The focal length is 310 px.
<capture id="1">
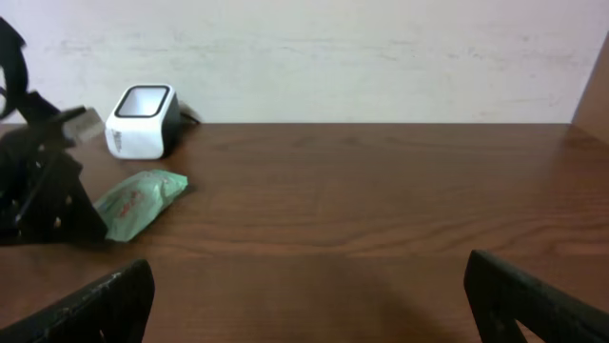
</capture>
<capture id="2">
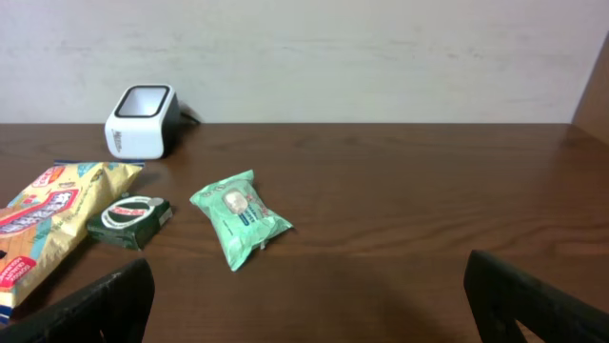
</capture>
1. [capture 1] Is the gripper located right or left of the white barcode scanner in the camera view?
Right.
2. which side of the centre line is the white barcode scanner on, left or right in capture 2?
Left.
